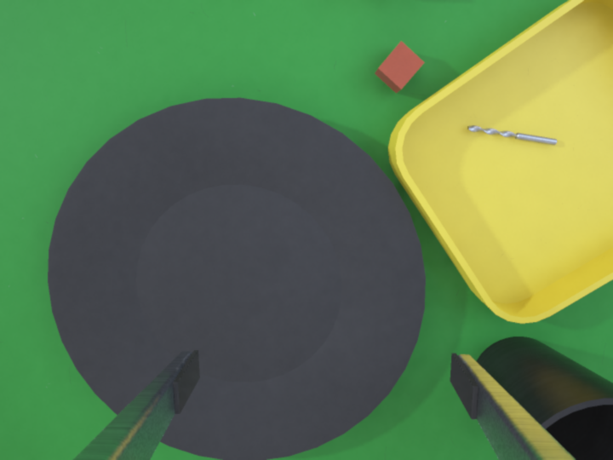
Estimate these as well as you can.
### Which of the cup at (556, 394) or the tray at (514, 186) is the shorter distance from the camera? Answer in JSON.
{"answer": "cup"}

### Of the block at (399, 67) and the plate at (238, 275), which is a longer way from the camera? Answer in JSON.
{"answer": "plate"}

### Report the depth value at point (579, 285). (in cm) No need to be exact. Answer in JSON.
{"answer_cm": 24}

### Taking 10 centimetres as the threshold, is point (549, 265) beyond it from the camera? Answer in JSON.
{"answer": true}

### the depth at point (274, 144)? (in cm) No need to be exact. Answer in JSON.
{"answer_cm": 23}

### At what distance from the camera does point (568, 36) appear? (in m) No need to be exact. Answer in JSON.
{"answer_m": 0.23}

